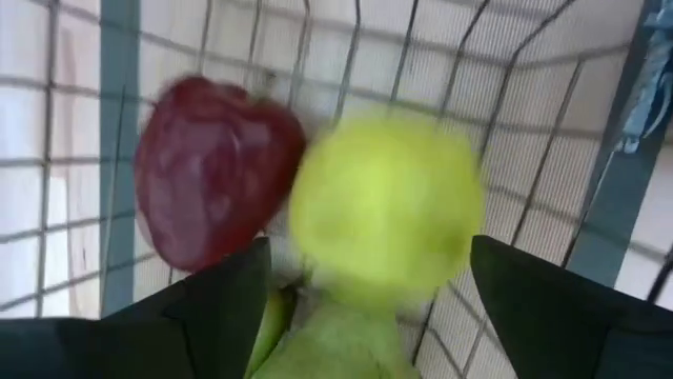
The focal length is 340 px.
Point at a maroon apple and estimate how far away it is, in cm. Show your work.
Location: (216, 183)
Endpoints: (138, 147), (279, 209)
Size in pixels = sqrt((279 - 138)^2 + (209 - 147)^2) = 154 px
Actual size: about 6.1 cm
Depth = focal length * actual size / size in pixels = 340 * 6.1 / 154 = 13.5 cm
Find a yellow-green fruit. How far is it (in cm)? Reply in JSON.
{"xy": [384, 205], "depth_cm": 10.8}
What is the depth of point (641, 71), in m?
0.148
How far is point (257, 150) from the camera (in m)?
0.132
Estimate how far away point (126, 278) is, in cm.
22.0
